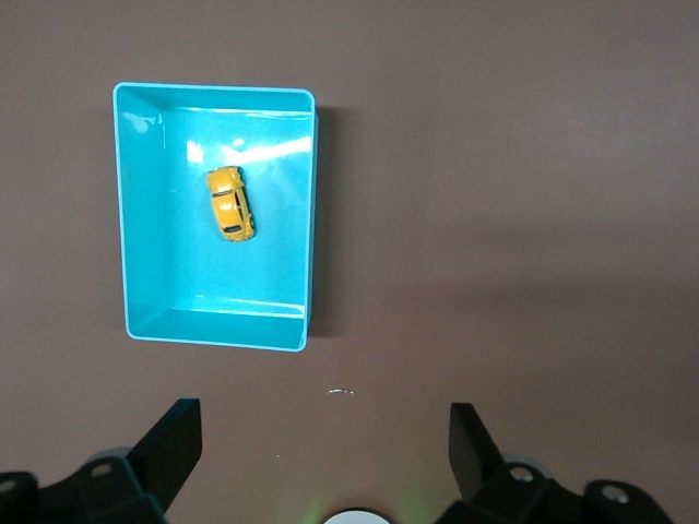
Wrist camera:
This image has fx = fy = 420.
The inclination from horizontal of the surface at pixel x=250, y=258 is 1°.
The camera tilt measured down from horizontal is 77°.
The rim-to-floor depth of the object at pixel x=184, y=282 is 9.7 centimetres.
